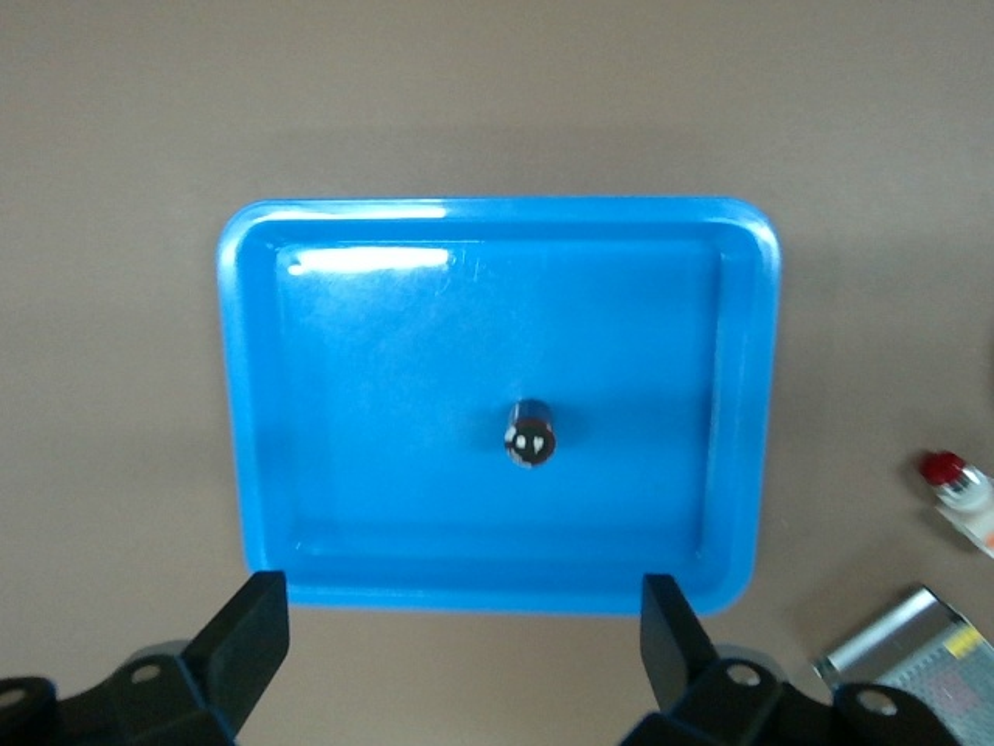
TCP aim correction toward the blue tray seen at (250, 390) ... 0.148 m left / 0.036 m up
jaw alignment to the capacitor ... 0.026 m right / 0.014 m up
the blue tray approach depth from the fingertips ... 0.217 m
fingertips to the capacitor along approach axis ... 0.190 m
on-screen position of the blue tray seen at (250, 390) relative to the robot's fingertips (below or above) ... above
